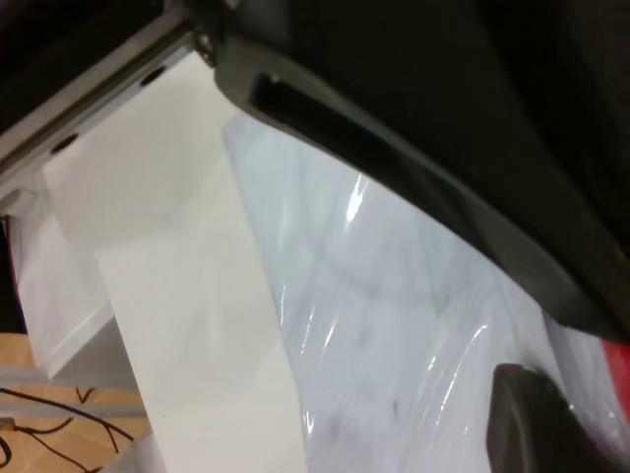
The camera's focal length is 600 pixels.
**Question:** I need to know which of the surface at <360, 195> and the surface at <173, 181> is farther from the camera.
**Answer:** The surface at <173, 181>.

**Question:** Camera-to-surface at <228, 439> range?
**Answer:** 0.352 m.

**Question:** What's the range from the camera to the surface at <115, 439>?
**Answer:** 1.193 m.

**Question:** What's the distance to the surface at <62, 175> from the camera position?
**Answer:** 0.516 m.

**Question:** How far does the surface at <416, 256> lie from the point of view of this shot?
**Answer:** 0.298 m.

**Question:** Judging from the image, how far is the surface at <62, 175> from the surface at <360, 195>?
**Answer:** 0.308 m.

